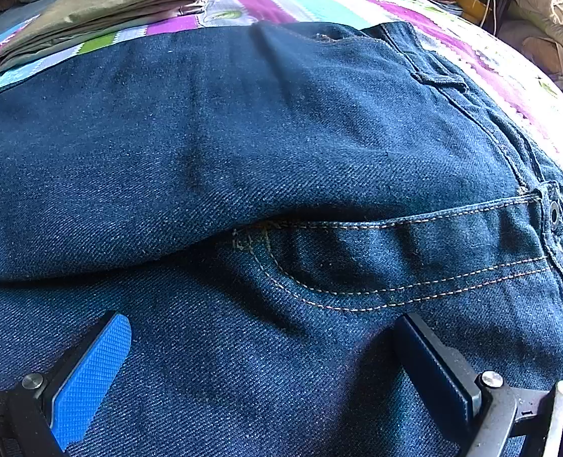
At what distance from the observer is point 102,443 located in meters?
0.072

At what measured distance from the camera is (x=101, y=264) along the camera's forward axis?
0.320 feet

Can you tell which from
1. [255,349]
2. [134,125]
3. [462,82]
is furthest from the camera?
[462,82]

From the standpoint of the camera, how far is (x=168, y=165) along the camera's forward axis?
11.6cm

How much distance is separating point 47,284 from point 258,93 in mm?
142

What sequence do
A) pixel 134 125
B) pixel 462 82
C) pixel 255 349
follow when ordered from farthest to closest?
pixel 462 82
pixel 134 125
pixel 255 349

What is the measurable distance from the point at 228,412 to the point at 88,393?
4.5 cm

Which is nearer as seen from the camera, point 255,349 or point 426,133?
point 255,349

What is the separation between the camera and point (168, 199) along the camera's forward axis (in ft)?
0.345

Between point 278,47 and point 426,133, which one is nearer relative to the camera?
point 426,133

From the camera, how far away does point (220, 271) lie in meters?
0.112

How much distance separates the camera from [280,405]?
8.9 centimetres

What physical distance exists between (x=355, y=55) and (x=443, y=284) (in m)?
0.171

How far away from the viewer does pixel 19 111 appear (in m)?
0.152

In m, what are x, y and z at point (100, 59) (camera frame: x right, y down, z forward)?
(-0.145, -0.138, 0.189)

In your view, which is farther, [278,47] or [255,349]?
[278,47]

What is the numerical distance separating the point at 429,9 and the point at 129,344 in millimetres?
608

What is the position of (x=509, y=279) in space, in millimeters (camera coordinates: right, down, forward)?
(105, 24, 110)

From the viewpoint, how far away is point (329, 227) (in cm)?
11.4

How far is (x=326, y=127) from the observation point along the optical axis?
0.139m

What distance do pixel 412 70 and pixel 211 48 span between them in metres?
0.154

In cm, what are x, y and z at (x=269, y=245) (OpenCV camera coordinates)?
(-0.4, 0.7, 11.6)

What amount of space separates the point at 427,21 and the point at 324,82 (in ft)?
1.066
